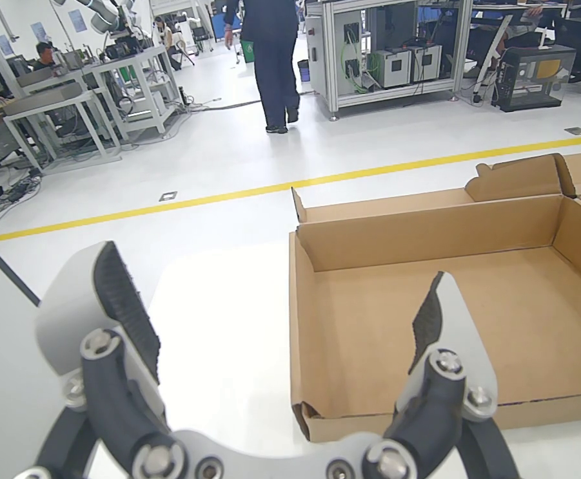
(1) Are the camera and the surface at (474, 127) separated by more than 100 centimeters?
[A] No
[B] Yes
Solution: B
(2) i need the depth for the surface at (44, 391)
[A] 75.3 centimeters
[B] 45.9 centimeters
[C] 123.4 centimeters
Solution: B
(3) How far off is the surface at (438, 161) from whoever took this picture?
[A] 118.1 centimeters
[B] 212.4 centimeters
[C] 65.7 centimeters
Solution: B
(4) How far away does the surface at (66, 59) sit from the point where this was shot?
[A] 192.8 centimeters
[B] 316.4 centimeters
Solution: B
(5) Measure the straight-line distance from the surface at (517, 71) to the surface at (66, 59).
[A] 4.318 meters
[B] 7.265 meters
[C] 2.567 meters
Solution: A
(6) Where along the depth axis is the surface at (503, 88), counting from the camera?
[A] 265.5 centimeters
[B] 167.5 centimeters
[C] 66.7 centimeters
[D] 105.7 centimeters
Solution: A
